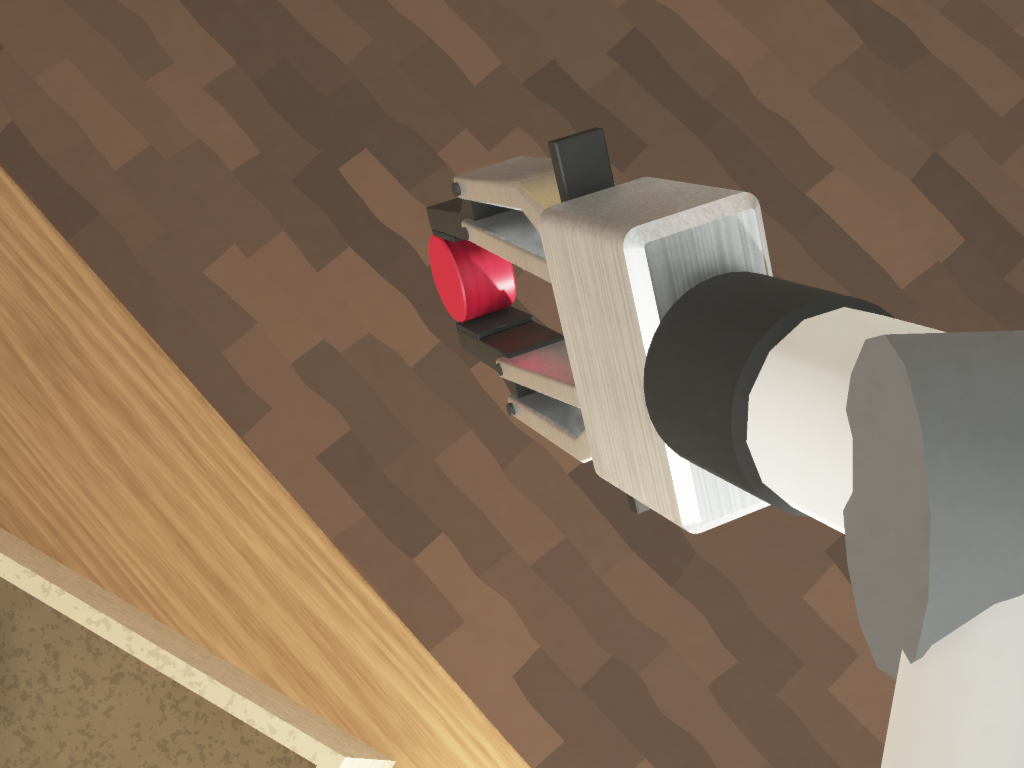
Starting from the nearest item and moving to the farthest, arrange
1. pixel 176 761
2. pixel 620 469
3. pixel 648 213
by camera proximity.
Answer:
pixel 648 213 → pixel 620 469 → pixel 176 761

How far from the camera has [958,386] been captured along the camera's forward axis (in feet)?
0.744

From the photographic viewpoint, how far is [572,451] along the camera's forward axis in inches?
17.55

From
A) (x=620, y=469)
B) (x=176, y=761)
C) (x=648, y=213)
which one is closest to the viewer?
(x=648, y=213)

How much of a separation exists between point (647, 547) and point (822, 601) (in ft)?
0.680

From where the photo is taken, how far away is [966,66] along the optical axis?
1789 millimetres

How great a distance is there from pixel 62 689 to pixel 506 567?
2.898ft

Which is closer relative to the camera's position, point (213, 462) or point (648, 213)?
point (648, 213)

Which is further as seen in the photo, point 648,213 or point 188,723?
point 188,723

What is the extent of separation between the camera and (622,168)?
1.758m

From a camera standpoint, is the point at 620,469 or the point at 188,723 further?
the point at 188,723

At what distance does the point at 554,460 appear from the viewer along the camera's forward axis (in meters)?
1.661

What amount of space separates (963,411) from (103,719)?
0.651 metres

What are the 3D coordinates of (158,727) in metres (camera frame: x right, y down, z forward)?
(-0.193, 0.188, 0.774)

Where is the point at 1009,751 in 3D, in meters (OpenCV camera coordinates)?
(0.074, 0.054, 0.210)

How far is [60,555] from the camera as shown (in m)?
0.803

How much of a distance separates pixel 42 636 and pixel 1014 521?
67.4cm

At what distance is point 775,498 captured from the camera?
12.28 inches

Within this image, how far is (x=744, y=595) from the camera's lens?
161.7cm

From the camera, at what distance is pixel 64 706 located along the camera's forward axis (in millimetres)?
778

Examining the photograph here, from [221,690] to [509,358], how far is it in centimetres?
19.4

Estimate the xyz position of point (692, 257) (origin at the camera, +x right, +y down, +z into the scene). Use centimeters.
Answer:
(4.4, -3.1, 34.5)

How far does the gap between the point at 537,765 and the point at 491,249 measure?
3.976 feet
